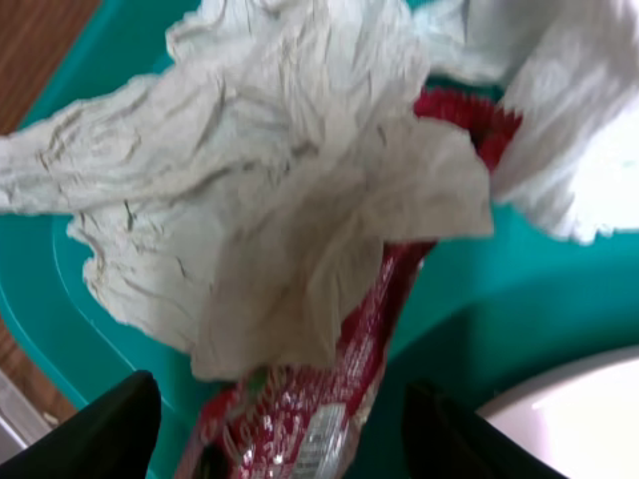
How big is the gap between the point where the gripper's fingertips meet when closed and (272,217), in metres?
0.04

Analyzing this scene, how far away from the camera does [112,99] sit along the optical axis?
116mm

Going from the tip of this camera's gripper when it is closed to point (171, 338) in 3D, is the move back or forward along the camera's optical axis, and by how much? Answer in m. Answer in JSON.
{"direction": "forward", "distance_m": 0.035}

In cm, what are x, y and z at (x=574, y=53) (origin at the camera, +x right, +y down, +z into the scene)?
(4.3, -3.2, 7.7)

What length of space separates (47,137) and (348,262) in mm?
93

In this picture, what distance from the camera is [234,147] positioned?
109 mm

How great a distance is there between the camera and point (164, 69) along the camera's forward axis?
12.6cm

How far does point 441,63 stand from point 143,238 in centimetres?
9.5

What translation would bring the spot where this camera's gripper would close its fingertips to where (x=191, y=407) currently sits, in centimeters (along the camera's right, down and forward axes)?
(-3.6, 2.5, 5.3)

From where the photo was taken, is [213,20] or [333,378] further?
[213,20]

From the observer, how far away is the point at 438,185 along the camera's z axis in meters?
0.08

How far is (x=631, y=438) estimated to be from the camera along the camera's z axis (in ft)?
0.40

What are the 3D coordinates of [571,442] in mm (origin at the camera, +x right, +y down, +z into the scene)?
(68, 55, 123)

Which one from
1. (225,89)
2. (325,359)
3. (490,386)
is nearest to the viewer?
(325,359)

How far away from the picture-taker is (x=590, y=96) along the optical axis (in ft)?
0.24

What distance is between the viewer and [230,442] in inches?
3.58

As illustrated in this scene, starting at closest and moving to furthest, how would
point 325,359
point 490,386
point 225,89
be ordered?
1. point 325,359
2. point 225,89
3. point 490,386

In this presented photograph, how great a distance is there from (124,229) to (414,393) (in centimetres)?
9.3

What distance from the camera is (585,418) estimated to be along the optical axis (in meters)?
0.12

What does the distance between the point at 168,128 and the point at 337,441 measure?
8.6 centimetres

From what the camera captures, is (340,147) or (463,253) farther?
(463,253)

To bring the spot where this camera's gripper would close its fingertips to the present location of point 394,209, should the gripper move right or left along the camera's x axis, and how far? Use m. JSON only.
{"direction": "right", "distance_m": 0.023}

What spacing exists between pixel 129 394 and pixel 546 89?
0.09 meters

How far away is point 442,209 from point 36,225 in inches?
5.29

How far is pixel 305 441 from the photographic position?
0.299 ft

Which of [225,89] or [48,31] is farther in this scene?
[48,31]

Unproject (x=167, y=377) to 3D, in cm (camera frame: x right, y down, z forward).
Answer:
(-5.4, 4.8, 14.7)
